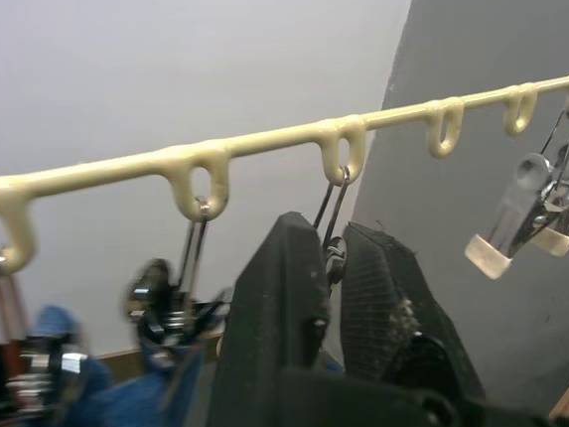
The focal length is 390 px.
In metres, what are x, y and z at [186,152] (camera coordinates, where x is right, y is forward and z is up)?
(-0.026, 0.103, 0.016)

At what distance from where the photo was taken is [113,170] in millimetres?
96

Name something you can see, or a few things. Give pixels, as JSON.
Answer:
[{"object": "clip", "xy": [332, 256]}]

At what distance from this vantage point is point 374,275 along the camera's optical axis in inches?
3.05

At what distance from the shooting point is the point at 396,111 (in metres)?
0.13

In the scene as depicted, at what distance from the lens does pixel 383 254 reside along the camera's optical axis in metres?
0.08

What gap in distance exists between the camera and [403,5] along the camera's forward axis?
2.845ft

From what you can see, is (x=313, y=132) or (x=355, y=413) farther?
(x=313, y=132)

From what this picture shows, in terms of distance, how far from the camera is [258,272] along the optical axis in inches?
3.06

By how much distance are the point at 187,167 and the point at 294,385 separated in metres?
0.07

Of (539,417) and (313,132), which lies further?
(313,132)

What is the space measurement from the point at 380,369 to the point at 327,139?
0.242ft

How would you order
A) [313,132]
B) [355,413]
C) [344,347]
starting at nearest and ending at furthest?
1. [355,413]
2. [344,347]
3. [313,132]

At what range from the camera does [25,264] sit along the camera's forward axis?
0.330 feet

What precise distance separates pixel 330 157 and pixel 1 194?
0.09 meters

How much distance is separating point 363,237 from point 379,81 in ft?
3.05

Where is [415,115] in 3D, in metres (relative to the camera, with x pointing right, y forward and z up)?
(0.046, 0.134, 0.034)

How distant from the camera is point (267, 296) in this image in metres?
0.07
